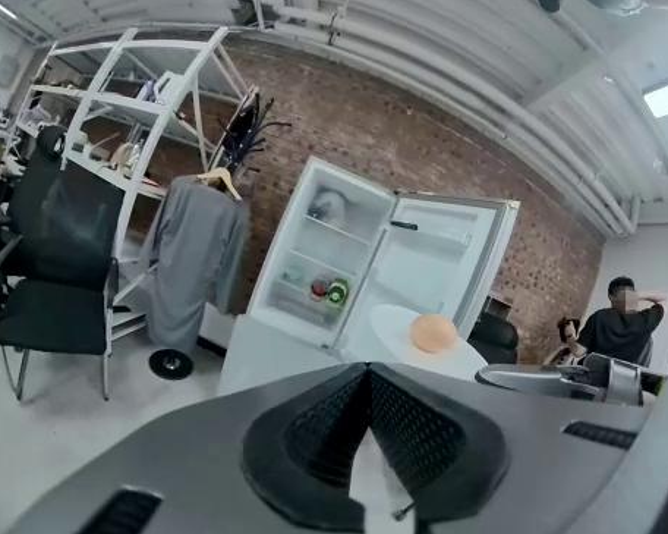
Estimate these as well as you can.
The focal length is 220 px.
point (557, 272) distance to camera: 1.544 meters
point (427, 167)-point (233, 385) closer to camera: Point (233, 385)
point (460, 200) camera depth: 0.652 meters
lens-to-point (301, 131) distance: 1.500 meters
